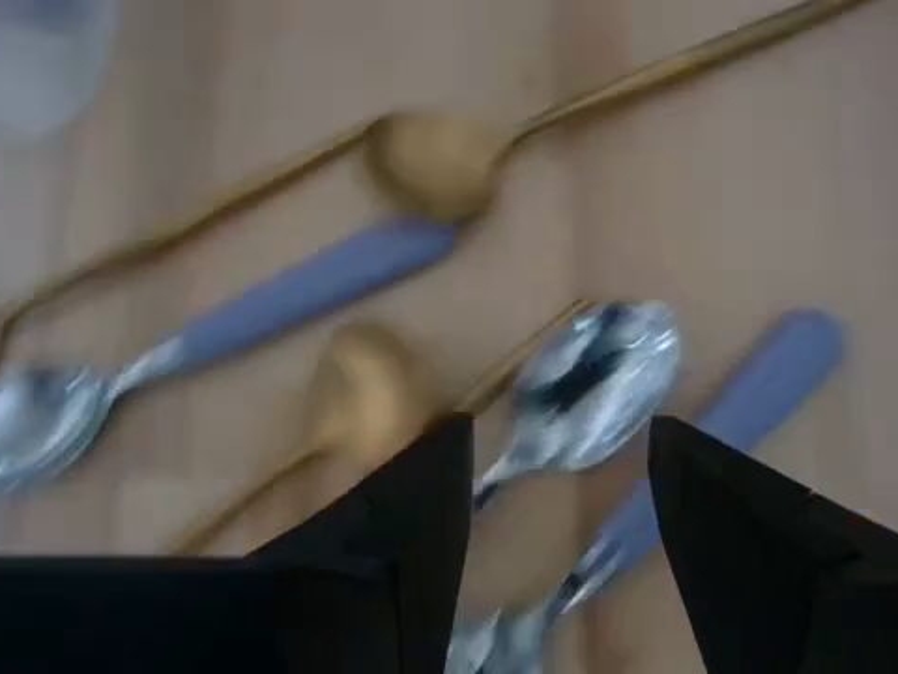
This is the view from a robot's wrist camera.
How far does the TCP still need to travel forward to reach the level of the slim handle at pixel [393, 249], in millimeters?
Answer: 79 mm
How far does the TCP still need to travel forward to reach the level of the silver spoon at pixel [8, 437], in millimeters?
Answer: 49 mm
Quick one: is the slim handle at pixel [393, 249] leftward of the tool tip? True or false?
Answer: True
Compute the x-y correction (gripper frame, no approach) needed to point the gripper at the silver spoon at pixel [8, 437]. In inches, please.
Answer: Left by 5.9 in and down by 1.0 in
